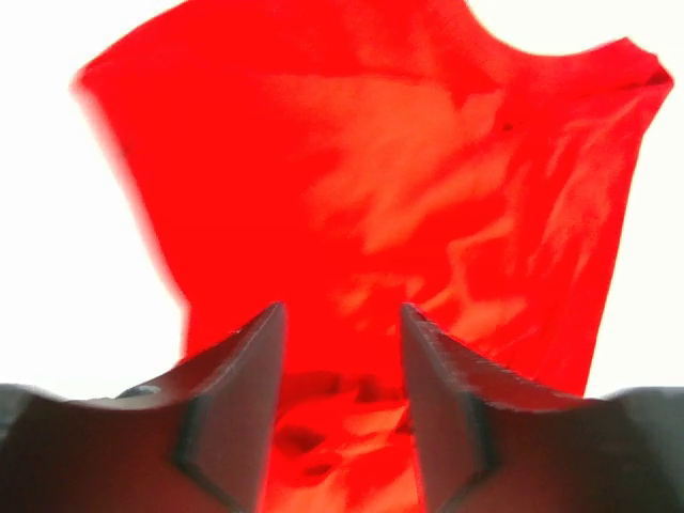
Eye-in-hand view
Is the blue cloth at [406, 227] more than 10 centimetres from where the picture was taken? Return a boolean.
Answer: No blue cloth in this image.
How far into the scene is the red t-shirt at [363, 192], counting from the camera in centimeters? A rough figure will do. Spell it out.
Answer: Twenty-one centimetres.
